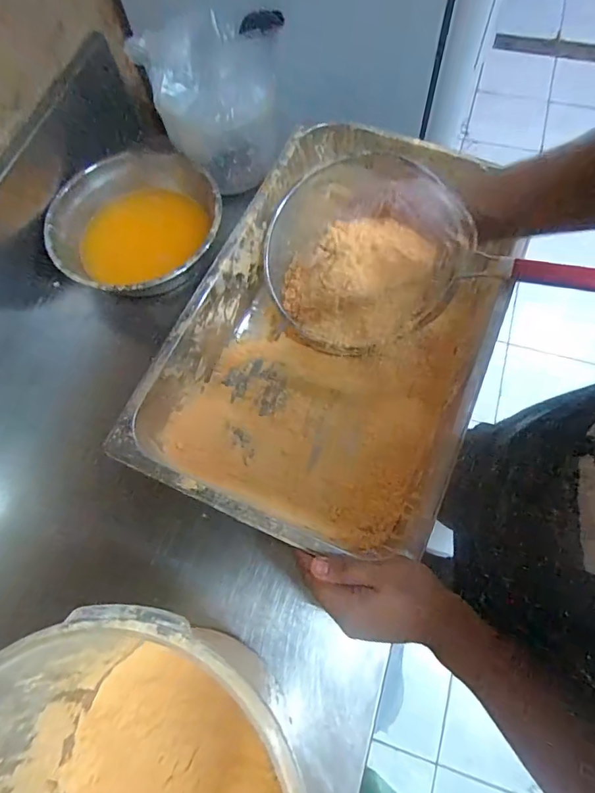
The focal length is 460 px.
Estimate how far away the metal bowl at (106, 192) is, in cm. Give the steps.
Edges: (44, 222), (220, 222)
Actual size ≈ 25.0 cm
Size in the image = 220 - 44 = 176 px
Depth = focal length * actual size / size in the image = 460 * 25.0 / 176 = 65.3 cm
